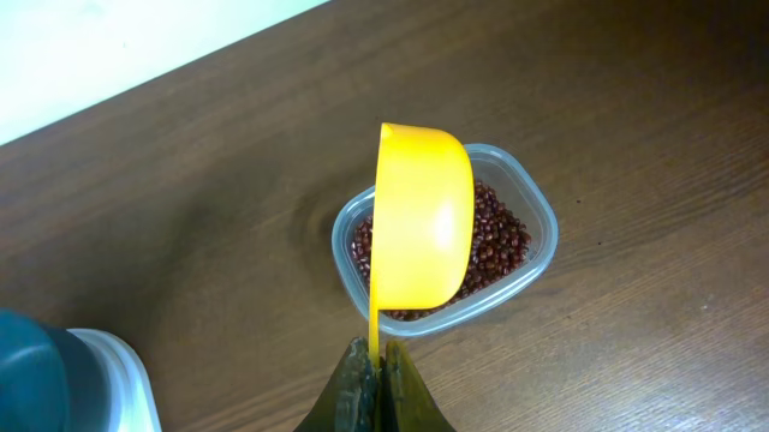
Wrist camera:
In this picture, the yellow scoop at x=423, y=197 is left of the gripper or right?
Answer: right
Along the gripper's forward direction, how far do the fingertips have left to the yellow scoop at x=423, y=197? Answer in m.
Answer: 0.019 m
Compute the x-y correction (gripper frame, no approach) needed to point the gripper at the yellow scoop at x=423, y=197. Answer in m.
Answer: right: 0.011 m, up: 0.035 m
